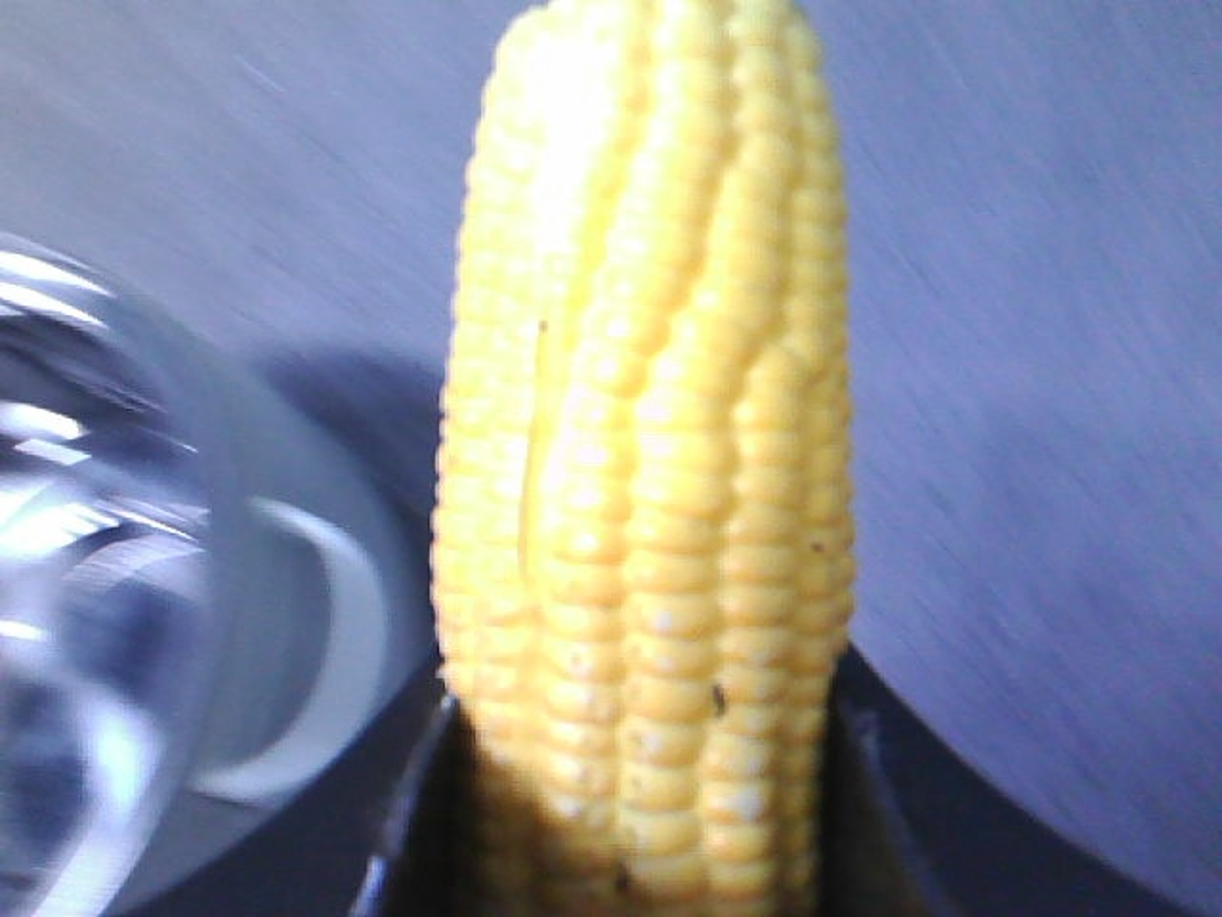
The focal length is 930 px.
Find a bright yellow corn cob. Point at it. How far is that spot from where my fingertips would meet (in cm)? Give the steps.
Where the fingertips would meet: pixel (623, 692), depth ~ 11.7 cm
Bright yellow corn cob: pixel (642, 526), depth ~ 8.3 cm
Ahead = object depth - fingertip depth = 8.3 - 11.7 = -3.4 cm
Right of the fingertips ~ 0.1 cm
Down from the fingertips ~ -2.4 cm
Straight-line distance = sqrt(ahead**2 + right**2 + down**2) = sqrt((-3.4)**2 + 0.1**2 + (-2.4)**2) = 4.2 cm
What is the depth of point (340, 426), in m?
0.42
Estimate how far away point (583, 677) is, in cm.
8.4
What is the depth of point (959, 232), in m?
0.38
